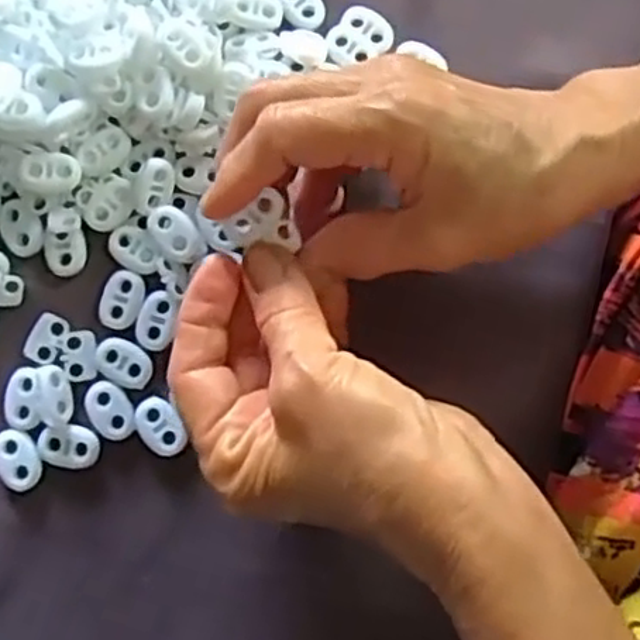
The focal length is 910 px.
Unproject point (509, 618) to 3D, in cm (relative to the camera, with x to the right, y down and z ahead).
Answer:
(5.2, 8.0, 25.9)

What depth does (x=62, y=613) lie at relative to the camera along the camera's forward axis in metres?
0.340

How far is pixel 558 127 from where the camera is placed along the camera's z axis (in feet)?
0.912

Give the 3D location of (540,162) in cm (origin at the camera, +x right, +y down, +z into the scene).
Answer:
(6.8, -4.9, 27.4)

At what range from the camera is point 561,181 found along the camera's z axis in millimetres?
278

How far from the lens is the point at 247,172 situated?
278 millimetres

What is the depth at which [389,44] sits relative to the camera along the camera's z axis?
0.349m

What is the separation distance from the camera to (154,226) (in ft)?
1.116

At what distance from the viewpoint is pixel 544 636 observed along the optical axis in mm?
261

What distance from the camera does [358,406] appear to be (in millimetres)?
261

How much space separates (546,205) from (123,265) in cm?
15.9

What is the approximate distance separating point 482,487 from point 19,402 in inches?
6.95

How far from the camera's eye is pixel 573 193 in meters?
0.282

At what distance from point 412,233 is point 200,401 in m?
0.085

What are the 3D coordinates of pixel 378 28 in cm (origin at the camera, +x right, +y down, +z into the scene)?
(2.3, -11.6, 34.8)
